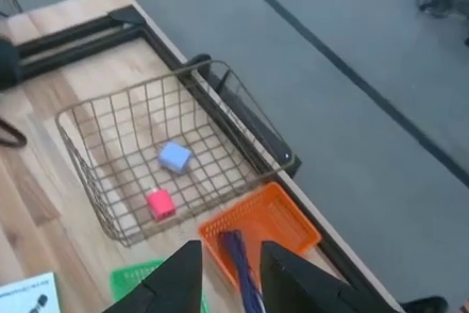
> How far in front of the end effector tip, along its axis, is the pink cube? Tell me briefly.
0.398 m.
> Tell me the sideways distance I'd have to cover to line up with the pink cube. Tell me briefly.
Maybe 0.071 m to the left.
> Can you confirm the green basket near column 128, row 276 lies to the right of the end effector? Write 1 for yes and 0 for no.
0
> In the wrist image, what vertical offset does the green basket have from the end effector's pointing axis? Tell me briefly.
Estimate: 0.218 m down.
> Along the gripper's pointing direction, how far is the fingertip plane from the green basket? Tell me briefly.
0.308 m along the approach axis.
